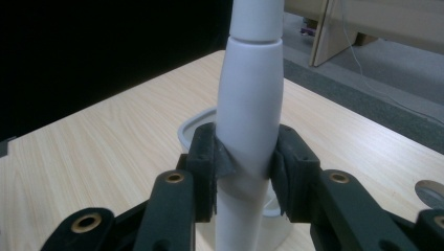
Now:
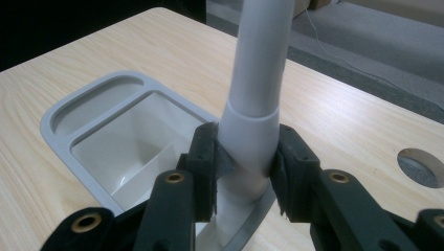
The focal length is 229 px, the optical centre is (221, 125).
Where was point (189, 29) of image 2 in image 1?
hidden
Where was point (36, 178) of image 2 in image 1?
[144, 169]
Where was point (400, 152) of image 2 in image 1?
[419, 182]
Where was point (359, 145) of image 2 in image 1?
[382, 173]
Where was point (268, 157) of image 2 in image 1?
on the gripper
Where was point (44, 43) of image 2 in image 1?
[127, 70]
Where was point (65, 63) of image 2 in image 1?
[157, 91]
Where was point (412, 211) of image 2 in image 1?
hidden
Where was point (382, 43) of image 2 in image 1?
[435, 81]
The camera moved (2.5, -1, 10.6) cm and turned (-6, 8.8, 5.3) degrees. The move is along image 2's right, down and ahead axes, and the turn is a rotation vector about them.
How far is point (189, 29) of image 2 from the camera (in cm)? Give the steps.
In image 1: hidden, so can't triangulate
Depth ≈ 43.7 cm
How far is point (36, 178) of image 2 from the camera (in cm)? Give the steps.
In image 1: (144, 169)
Lens distortion: small
Corrected for the turn = (144, 169) rotated by (6, -8.8, -5.3) degrees = (108, 155)
Shift in x = 108 − 36 = 72 px
Pixels from centre = 108 − 221 = -113 px
Depth = (focal length × move right − pixels from centre × move ahead) ÷ shift = (229 × 2.5 − (-113) × 10.6) ÷ 72 = (572.5 − (-1197.8)) ÷ 72 = 1770.3 ÷ 72 = 24.6 cm
